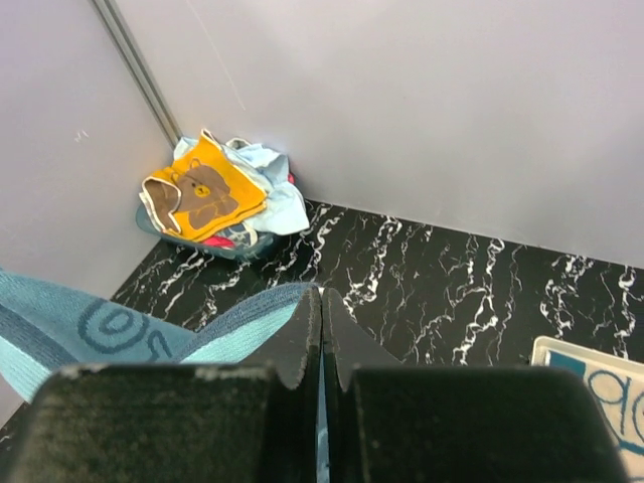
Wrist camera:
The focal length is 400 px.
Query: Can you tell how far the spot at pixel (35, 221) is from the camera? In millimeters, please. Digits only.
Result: 720
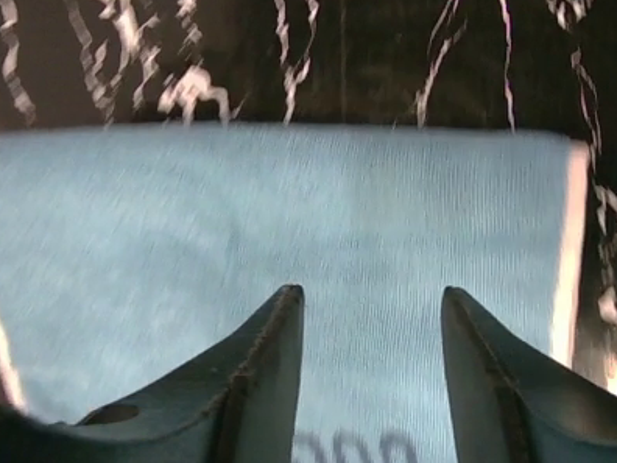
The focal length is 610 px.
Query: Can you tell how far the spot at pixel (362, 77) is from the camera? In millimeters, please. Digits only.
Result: 206
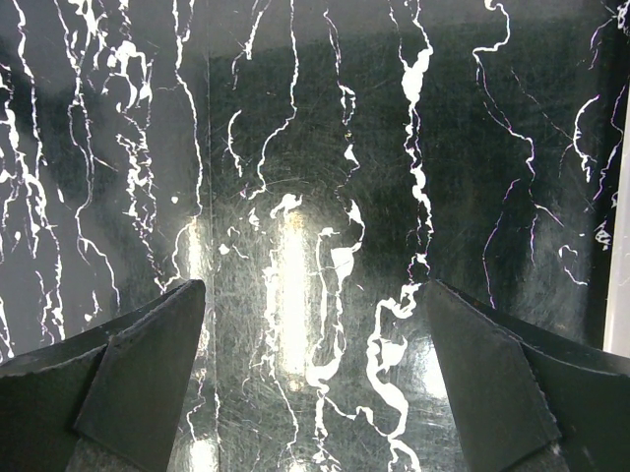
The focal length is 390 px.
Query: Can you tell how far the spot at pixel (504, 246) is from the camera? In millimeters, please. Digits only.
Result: 203
